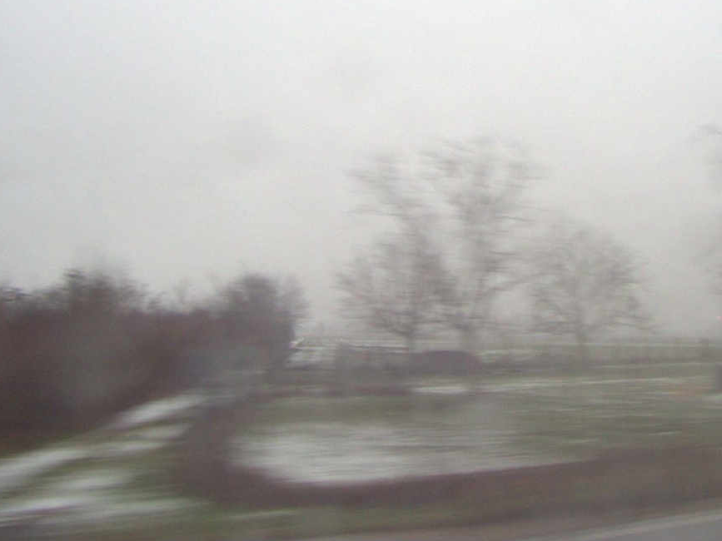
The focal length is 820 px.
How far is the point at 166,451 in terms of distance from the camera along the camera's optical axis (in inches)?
568

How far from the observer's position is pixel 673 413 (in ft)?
74.0

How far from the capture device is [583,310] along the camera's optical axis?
55.9m

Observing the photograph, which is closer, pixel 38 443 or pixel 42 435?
pixel 38 443

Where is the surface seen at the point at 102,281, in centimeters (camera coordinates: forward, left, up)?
(2113, 654, -29)

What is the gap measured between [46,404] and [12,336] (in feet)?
7.10

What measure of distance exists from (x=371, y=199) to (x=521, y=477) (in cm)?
1848

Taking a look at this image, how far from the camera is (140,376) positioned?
91.2 ft

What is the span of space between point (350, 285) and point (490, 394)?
20.6m

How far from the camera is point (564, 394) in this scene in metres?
29.4

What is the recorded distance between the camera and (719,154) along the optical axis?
26.9 metres

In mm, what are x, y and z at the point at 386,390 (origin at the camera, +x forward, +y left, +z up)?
(29428, -944, -4192)

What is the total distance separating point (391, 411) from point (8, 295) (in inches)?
425

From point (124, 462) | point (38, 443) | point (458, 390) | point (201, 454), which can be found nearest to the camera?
point (201, 454)

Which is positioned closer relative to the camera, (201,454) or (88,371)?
(201,454)

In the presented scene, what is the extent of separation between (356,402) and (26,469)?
13931 millimetres

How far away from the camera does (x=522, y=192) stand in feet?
92.6

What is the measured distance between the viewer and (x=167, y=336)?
107 feet

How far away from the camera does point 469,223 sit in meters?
27.9

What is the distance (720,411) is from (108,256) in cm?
1742

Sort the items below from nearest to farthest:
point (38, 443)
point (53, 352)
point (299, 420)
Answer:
point (38, 443)
point (53, 352)
point (299, 420)

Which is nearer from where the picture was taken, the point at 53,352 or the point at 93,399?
the point at 53,352

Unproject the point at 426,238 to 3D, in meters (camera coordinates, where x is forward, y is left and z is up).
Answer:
(29.20, -2.37, 1.08)
